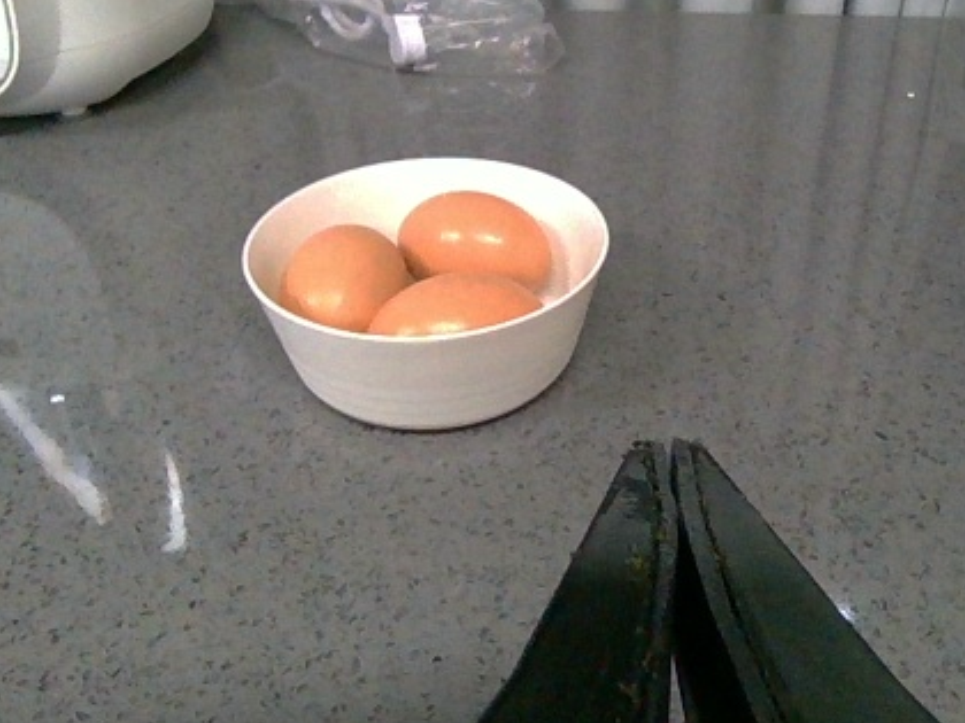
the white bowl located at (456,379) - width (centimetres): 11
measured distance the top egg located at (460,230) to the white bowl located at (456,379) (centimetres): 8
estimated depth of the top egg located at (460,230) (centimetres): 33
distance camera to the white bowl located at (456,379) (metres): 0.27
